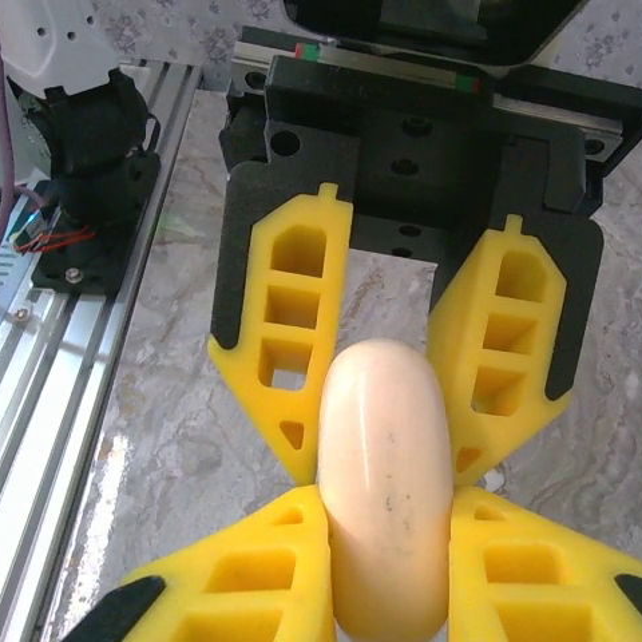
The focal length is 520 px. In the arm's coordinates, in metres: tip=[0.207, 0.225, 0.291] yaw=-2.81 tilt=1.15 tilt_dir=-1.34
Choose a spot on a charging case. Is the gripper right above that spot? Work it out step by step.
Charging case: pixel (379, 442)
Spot straight below the gripper: (389, 518)
Error right in the picture ≈ -0.006 m
Error up in the picture ≈ 0.005 m
Picture right, in the arm's axes = (cos(yaw), sin(yaw)) = (cos(-2.81), sin(-2.81)) = (-0.946, -0.326)
Picture up, in the arm's axes = (-sin(yaw), cos(yaw)) = (0.326, -0.946)
Move = error right * picture right + error up * picture up = -0.006 * (-0.946, -0.326) + 0.005 * (0.326, -0.946) = (0.007, -0.003) m
Goal = tip + move = (0.207, 0.225) + (0.007, -0.003) = (0.214, 0.222) m
Distance to move = sqrt(0.007^2 + (-0.003)^2) = 0.008 m
Lined up (within 0.02 m)? 0.008 < 0.02, so yes
